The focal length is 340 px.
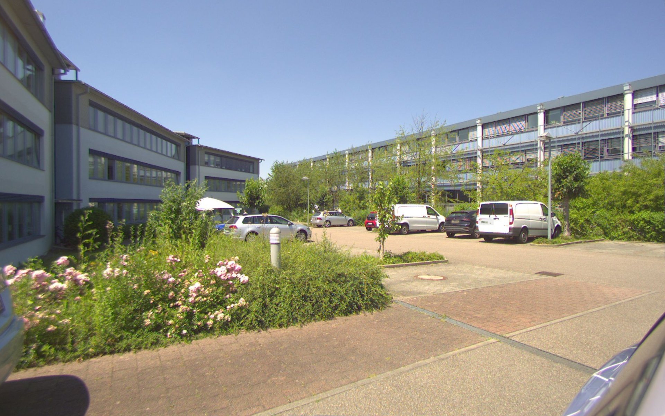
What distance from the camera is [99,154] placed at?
80.3 ft

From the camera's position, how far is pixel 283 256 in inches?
254

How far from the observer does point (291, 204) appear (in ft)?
169

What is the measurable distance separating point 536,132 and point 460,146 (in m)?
8.09

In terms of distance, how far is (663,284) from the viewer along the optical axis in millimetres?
7100

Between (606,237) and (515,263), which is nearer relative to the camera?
(515,263)

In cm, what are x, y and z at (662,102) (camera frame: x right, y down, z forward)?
(2280, -666, 2347)

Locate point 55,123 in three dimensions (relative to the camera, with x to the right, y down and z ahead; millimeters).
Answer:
(-16879, -4780, 21324)

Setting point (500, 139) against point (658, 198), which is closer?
point (658, 198)

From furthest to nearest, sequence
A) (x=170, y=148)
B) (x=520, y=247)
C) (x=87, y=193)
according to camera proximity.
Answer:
1. (x=170, y=148)
2. (x=87, y=193)
3. (x=520, y=247)

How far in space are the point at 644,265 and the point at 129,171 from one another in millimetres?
32227

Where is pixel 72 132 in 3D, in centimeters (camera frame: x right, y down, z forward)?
(-1597, -430, 2148)

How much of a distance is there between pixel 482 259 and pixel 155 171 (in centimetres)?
3216

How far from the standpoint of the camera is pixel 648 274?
813 cm

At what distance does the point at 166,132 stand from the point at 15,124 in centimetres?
2263

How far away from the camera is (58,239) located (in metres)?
21.4

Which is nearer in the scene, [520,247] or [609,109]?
[520,247]

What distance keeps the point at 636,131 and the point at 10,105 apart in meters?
35.9

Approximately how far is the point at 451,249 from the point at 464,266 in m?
4.14

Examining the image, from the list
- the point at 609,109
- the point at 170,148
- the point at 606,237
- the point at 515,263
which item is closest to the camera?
the point at 515,263

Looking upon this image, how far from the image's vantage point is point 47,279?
11698mm

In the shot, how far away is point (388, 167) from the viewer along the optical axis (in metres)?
42.1

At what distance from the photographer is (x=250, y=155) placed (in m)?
55.2
